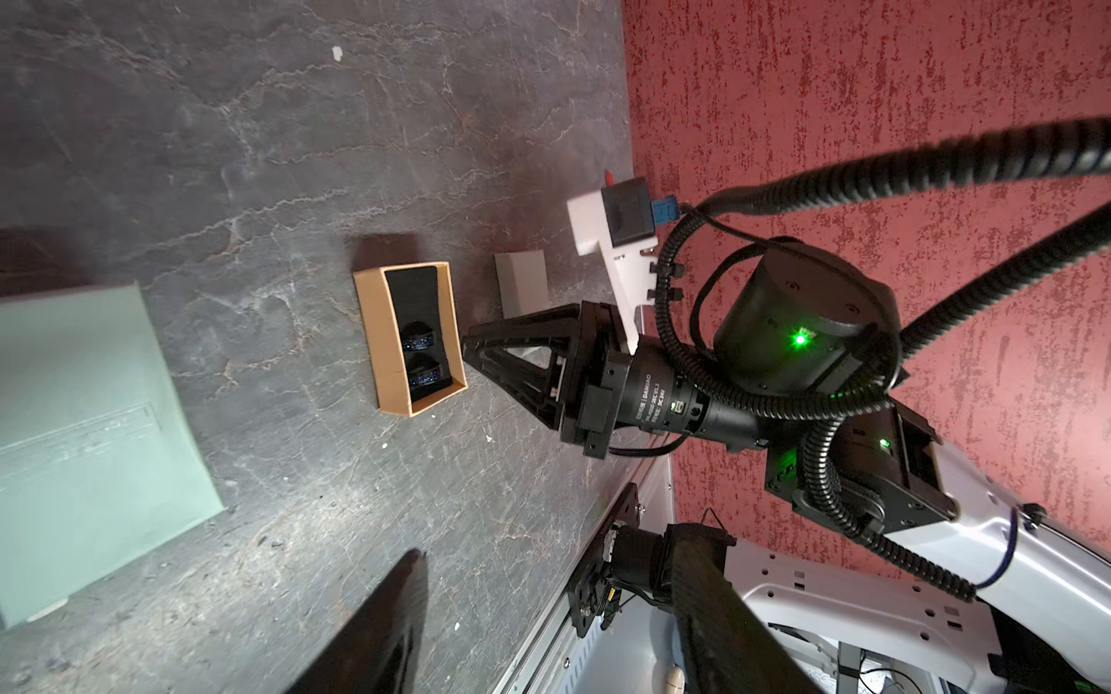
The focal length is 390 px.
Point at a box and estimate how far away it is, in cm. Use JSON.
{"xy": [399, 290], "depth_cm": 22.4}
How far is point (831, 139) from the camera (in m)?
0.54
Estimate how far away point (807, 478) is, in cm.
21.3
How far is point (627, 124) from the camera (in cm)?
55.6
